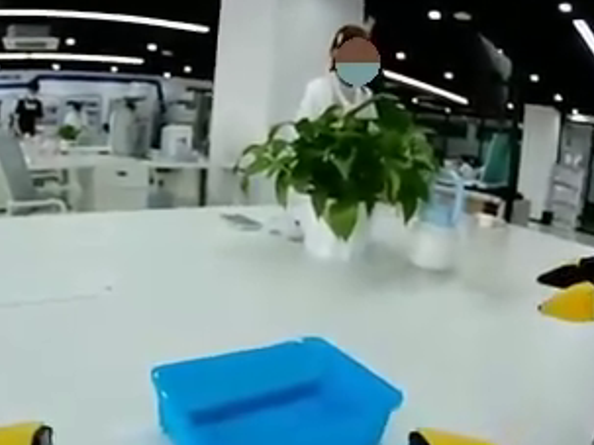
- further back: the blue container near (277, 414) or the spot at pixel (320, 138): spot at pixel (320, 138)
- the spot at pixel (73, 240) depth (inches): 30.6
- est. distance the spot at pixel (320, 138) to the blue container near (277, 414) (inches): 21.1
- the spot at pixel (224, 120) observed depth (inches): 141.9
- the spot at pixel (73, 240) / the spot at pixel (342, 395) distance (inches): 26.5
- the spot at pixel (230, 81) distance from viewpoint (inches): 139.2
- depth at the spot at pixel (197, 218) (inches): 43.0
- the spot at pixel (342, 395) depth value (inches): 14.0
